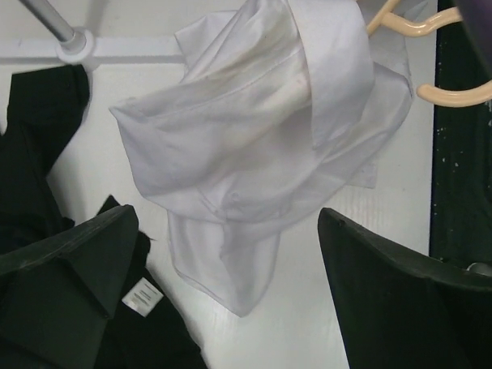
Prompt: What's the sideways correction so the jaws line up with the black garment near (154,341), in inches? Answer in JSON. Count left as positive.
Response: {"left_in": 3.2}

